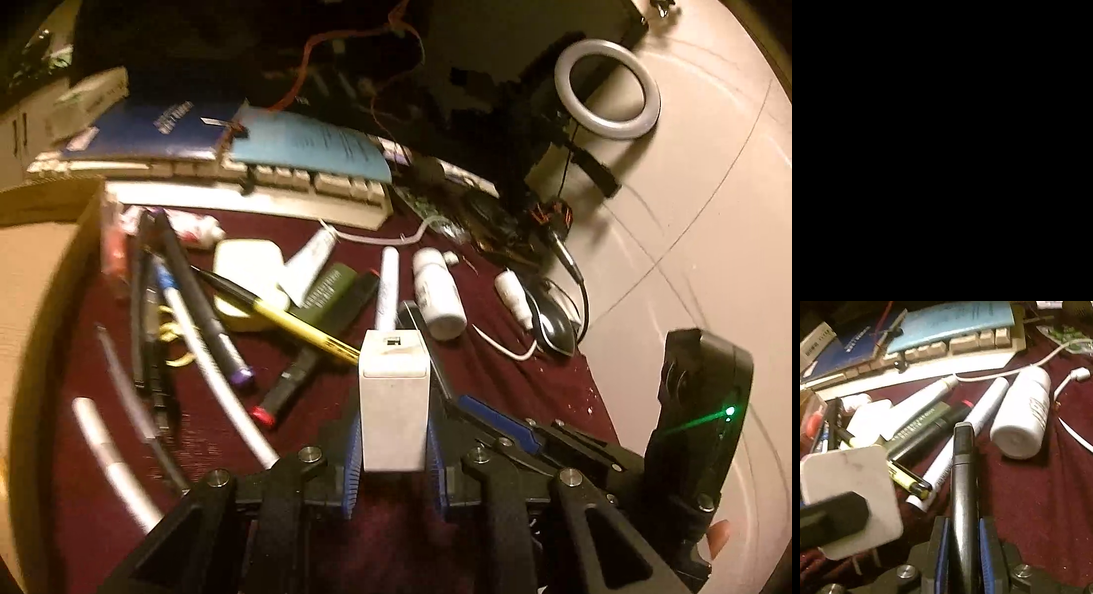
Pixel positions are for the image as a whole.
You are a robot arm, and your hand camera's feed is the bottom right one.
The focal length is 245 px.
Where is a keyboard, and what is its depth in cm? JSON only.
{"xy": [949, 347], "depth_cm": 29.0}
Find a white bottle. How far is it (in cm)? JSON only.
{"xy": [1023, 414], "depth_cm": 15.0}
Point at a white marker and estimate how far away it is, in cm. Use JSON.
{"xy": [987, 403], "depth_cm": 19.9}
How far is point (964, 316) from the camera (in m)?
0.289
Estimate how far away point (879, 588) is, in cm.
6.8
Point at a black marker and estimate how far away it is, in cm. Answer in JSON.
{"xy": [963, 530], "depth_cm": 12.0}
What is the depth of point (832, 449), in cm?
20.4
